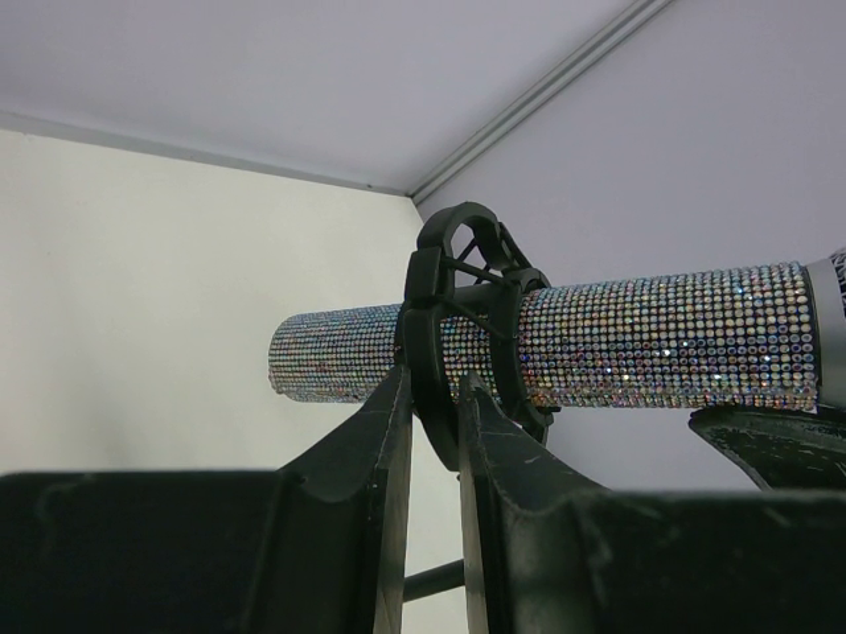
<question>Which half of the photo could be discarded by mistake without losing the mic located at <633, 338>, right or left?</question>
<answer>Left.</answer>
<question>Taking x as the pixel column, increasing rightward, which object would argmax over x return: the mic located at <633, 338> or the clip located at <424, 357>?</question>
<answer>The mic.</answer>
